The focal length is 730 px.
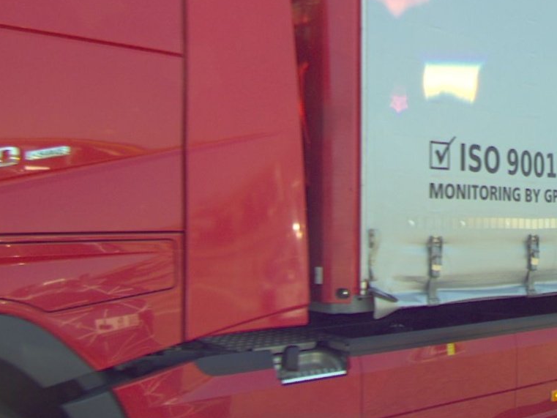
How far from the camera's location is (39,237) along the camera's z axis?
95.3 inches

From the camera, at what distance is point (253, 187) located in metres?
2.80

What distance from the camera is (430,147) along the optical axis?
10.9 feet

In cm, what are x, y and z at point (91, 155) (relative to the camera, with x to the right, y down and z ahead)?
(-59, -16, 248)

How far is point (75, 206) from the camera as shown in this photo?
245cm

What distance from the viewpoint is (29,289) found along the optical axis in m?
2.38

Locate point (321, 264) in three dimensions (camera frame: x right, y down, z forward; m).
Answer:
(0.18, 0.22, 2.99)

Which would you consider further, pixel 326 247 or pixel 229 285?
pixel 326 247

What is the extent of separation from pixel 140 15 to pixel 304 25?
66 cm

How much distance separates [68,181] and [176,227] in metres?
0.38

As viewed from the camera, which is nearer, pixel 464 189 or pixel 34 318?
pixel 34 318

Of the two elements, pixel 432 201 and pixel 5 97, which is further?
pixel 432 201

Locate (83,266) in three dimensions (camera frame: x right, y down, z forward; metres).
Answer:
(-0.61, 0.18, 2.45)

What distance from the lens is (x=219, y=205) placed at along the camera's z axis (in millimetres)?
2714

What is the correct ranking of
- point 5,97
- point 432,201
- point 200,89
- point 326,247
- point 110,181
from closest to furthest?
point 5,97 < point 110,181 < point 200,89 < point 326,247 < point 432,201

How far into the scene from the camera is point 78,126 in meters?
2.45

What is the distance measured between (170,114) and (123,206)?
13.5 inches

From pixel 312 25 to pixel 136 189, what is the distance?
97 cm

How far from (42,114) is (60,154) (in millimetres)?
126

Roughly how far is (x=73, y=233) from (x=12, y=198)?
0.21 meters

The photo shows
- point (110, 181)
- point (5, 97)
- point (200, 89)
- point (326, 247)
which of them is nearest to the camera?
point (5, 97)

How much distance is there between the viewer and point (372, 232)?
123 inches

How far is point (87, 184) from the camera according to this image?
249 centimetres
